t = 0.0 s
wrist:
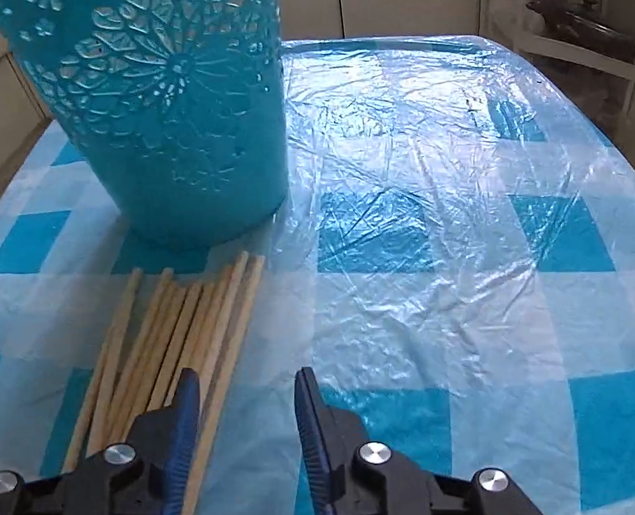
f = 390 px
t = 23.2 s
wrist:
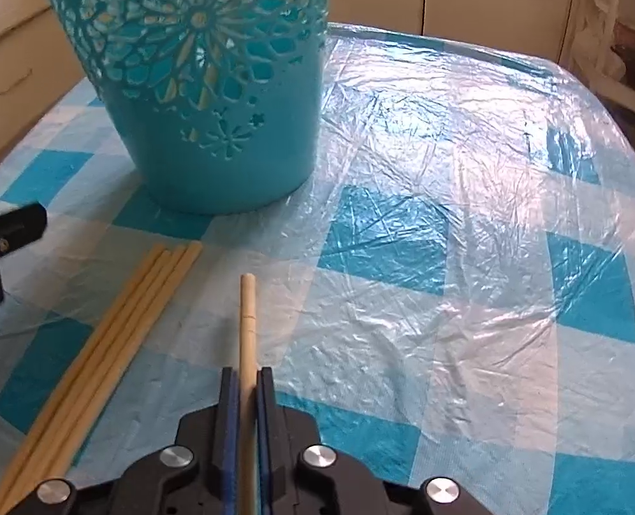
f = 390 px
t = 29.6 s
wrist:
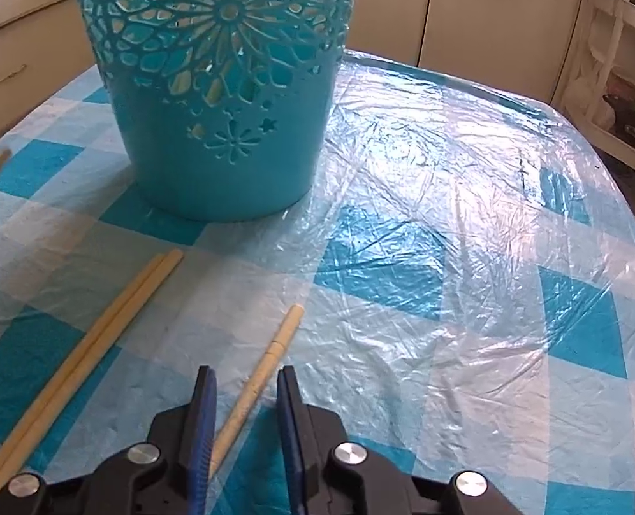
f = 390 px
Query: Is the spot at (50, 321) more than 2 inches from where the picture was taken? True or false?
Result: true
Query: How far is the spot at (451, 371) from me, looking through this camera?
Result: roughly 5.5 inches
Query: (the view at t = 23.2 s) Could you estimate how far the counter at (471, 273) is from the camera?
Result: roughly 6.5 inches
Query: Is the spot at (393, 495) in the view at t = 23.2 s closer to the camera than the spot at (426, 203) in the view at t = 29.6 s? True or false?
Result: true
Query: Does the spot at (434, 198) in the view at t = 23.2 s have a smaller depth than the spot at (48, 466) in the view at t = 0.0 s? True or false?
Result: false
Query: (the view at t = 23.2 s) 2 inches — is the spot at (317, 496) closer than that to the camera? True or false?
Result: false
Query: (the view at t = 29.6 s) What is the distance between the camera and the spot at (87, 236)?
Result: roughly 6.5 inches
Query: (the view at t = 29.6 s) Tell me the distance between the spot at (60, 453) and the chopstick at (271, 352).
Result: roughly 3.3 inches
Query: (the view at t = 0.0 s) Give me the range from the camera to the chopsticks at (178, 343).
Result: roughly 6.3 inches
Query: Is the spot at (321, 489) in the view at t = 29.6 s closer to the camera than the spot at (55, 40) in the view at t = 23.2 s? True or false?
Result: true
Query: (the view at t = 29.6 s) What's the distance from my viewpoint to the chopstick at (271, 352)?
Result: roughly 5.4 inches
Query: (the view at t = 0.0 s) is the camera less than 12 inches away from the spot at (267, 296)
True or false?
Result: true
